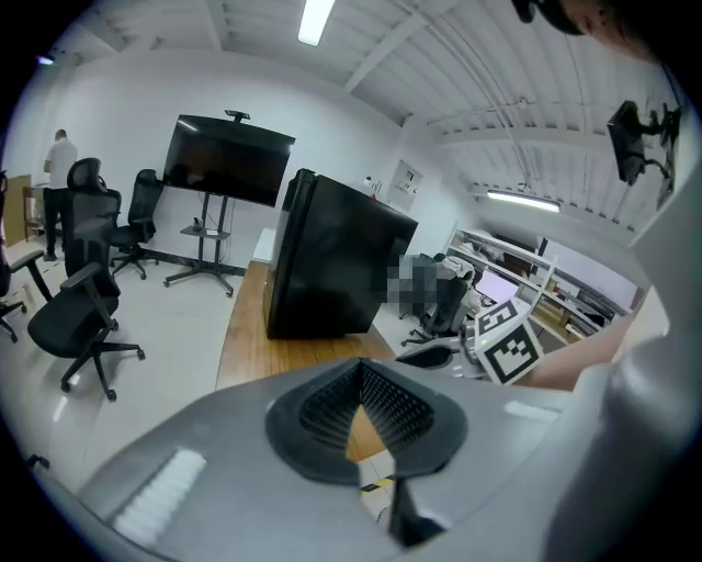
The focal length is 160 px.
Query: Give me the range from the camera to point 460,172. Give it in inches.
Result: Estimated at 98.7 inches.
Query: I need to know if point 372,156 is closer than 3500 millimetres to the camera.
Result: Yes
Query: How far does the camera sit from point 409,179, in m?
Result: Depth: 2.080 metres.
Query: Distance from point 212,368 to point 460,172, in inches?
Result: Looks like 168.9 inches.
